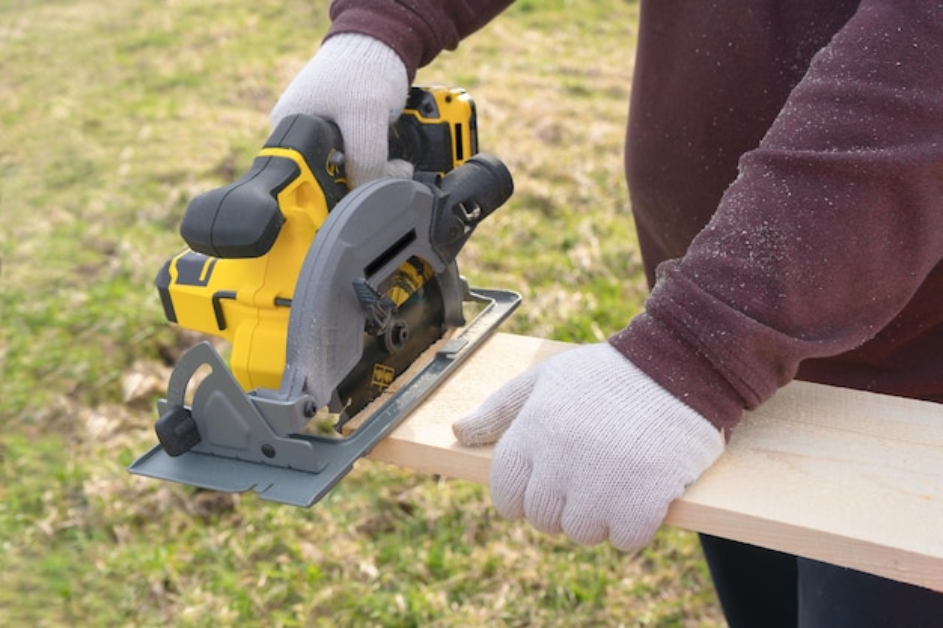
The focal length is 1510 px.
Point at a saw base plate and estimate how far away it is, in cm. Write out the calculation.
Location: (315, 449)
Endpoints: (134, 473), (520, 298)
Apparent size = √((520 - 134)² + (473 - 298)²) = 424 px
Physical size ≈ 26.8 cm
Distance = focal length · physical size / apparent size = 1510 · 26.8 / 424 = 95.4 cm
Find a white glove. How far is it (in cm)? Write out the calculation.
Location: (591, 446)
Endpoints: (452, 428), (708, 464)
Apparent size = √((708 - 452)² + (464 - 428)²) = 259 px
Physical size ≈ 14.9 cm
Distance = focal length · physical size / apparent size = 1510 · 14.9 / 259 = 86.9 cm
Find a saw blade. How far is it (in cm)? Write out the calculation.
Location: (393, 350)
Endpoints: (338, 428), (442, 289)
Apparent size = √((442 - 338)² + (428 - 289)²) = 174 px
Physical size ≈ 11.7 cm
Distance = focal length · physical size / apparent size = 1510 · 11.7 / 174 = 101.5 cm
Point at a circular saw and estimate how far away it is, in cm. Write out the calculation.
Location: (323, 301)
Endpoints: (190, 482), (470, 100)
Apparent size = √((470 - 190)² + (482 - 100)²) = 474 px
Physical size ≈ 30.9 cm
Distance = focal length · physical size / apparent size = 1510 · 30.9 / 474 = 98.4 cm
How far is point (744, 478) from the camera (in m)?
0.892
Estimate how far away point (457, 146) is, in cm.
111.8
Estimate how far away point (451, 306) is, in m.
1.092
